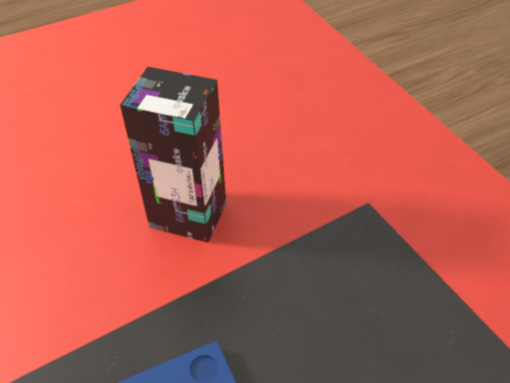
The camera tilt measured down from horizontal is 48 degrees.
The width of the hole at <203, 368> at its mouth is 1.2 inches.
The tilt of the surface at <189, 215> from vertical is 0 degrees.
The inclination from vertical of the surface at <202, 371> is 90 degrees.
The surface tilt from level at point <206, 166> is 90 degrees.
